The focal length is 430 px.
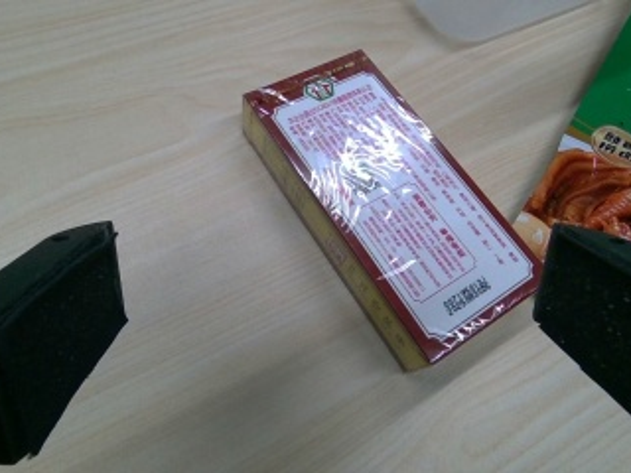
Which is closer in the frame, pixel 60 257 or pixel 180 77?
pixel 60 257

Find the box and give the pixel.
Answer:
(393, 198)

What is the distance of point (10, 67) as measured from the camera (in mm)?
182

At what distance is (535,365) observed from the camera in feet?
0.533

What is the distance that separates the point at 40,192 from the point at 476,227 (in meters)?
0.166

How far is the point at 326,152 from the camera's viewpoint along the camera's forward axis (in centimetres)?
16.0

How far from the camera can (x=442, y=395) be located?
0.503ft

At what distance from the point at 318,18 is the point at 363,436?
197 mm

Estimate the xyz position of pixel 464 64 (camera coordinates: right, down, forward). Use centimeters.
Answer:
(7.6, -8.9, 22.3)

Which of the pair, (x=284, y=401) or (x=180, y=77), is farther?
(x=180, y=77)

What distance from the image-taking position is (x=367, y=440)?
0.144m

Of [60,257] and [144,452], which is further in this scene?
[144,452]

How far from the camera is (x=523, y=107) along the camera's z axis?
0.710 feet

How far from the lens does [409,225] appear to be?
15.3 centimetres

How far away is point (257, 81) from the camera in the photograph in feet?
0.652

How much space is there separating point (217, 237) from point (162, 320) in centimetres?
3.7

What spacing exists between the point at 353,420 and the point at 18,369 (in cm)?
11.2

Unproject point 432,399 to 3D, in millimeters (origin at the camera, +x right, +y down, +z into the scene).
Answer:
(41, 57, 152)
